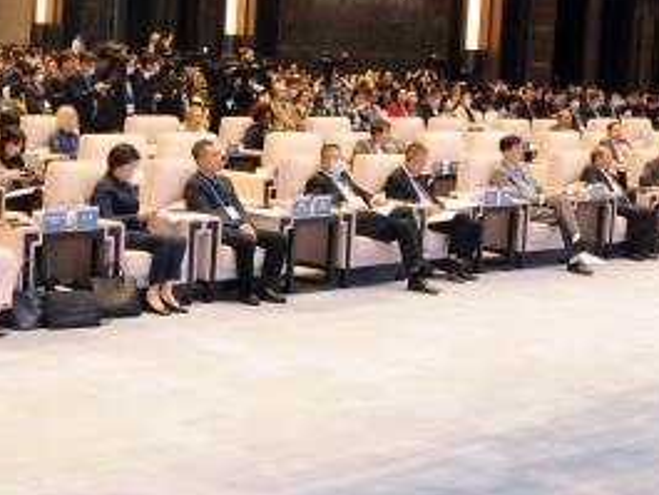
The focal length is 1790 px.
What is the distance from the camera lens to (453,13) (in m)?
30.3

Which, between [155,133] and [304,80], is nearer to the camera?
[155,133]

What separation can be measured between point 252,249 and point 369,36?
21.0m

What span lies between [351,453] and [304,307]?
3.78 metres

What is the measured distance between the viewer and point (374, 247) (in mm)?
12431

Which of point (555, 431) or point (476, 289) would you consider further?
point (476, 289)

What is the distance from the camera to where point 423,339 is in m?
10.4

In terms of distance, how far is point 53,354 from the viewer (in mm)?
9308

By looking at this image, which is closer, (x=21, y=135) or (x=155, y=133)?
(x=21, y=135)

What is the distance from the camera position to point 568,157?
14.8m

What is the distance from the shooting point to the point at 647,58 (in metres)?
28.7

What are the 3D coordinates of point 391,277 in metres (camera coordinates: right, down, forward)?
(0.44, 0.21, 12.70)

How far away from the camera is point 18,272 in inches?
397

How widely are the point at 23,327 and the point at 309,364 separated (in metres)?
1.67

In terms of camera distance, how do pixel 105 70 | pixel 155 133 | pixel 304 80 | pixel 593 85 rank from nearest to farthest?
pixel 155 133 → pixel 105 70 → pixel 304 80 → pixel 593 85

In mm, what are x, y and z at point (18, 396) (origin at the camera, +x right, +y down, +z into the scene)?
(-1430, 686, 8250)

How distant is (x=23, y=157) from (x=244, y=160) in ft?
10.4

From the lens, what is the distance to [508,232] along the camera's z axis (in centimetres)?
1382

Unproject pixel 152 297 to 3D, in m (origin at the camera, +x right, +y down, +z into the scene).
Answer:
(-1.06, 0.30, 10.72)

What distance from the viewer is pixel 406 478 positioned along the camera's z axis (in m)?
7.19

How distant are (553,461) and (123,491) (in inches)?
76.3

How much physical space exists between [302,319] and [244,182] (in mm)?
2421

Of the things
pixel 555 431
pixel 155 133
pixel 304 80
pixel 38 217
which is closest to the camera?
pixel 555 431
